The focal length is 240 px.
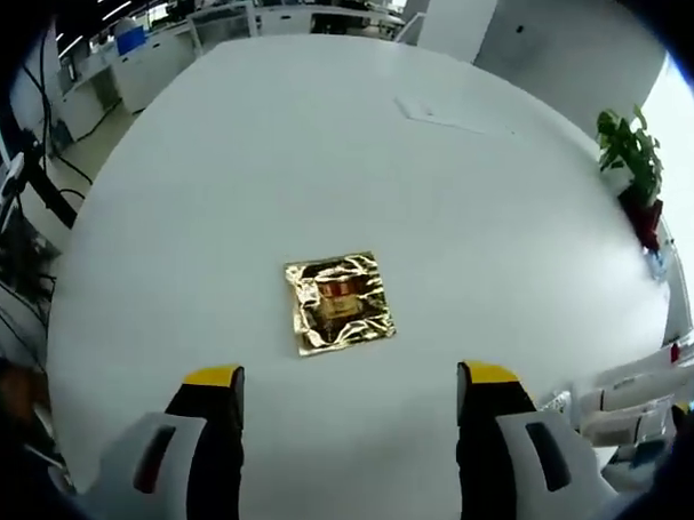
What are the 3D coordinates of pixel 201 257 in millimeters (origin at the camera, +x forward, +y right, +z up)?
(160, -110, 1)

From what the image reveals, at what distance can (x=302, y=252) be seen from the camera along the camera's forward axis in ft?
0.57

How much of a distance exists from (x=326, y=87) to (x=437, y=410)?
412mm

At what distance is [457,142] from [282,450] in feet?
1.21

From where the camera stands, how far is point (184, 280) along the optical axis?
0.15 meters

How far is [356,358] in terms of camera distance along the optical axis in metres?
0.14

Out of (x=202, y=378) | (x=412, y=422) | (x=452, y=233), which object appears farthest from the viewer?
(x=452, y=233)

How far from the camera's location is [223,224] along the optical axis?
0.17 metres

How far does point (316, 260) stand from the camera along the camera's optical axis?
0.17 meters

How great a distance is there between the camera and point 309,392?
13.1cm

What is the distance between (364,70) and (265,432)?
536mm

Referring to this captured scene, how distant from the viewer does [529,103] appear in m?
0.55

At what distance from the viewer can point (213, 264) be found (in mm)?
159

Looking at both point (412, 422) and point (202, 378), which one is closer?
point (202, 378)

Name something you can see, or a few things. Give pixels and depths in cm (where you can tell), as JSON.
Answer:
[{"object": "faint flat sheet", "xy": [441, 110], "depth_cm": 31.4}, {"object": "crinkled gold packet", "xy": [338, 304], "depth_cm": 15.7}, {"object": "potted plant", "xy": [632, 164]}, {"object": "table", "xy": [321, 130], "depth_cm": 24.1}]

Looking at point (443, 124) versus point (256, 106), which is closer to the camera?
point (256, 106)

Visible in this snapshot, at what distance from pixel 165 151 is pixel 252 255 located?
20.2 cm

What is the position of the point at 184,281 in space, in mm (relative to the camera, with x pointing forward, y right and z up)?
(150, -120, -17)
